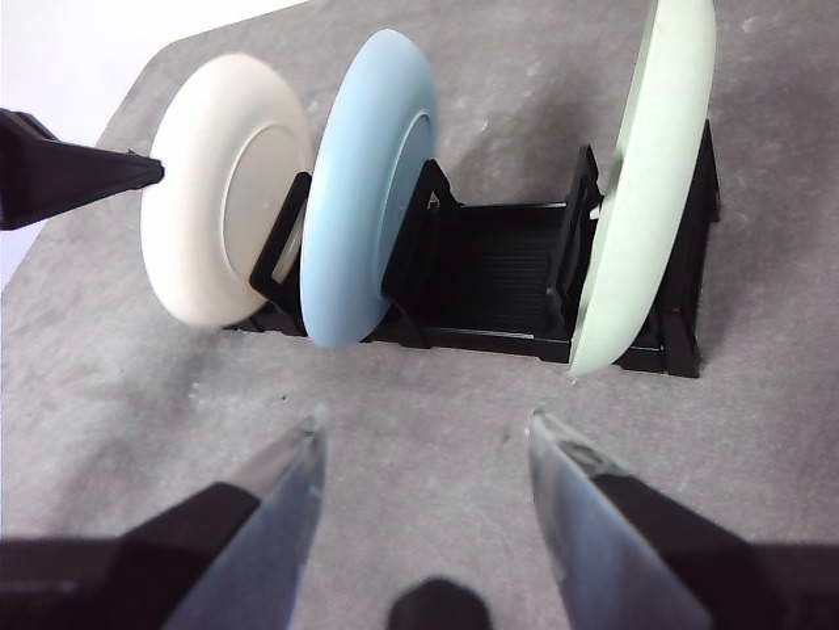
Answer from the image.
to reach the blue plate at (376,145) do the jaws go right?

no

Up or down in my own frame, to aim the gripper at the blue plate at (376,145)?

Up.

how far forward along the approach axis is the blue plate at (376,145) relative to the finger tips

19.2 cm forward.

